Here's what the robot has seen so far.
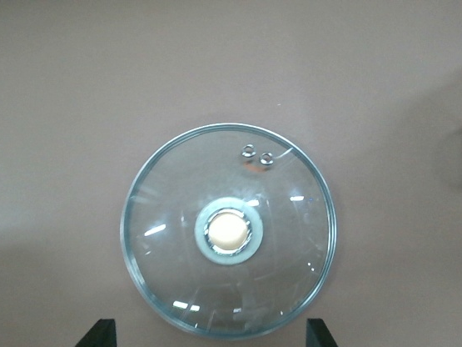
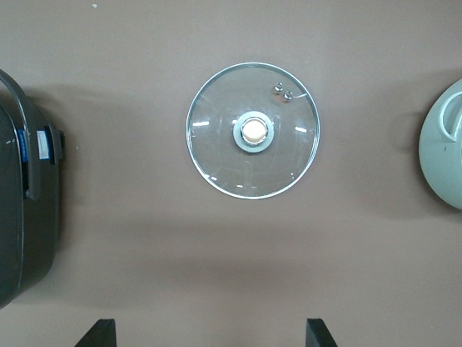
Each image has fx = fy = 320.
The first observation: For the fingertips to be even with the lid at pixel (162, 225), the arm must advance 0.21 meters.
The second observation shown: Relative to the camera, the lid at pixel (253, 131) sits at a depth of 0.55 meters.
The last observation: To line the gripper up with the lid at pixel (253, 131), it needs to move 0.05 meters right.
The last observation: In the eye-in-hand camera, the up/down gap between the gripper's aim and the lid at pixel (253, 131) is 0.15 meters up.
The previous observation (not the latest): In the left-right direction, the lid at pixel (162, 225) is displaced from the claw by 0.07 meters left.
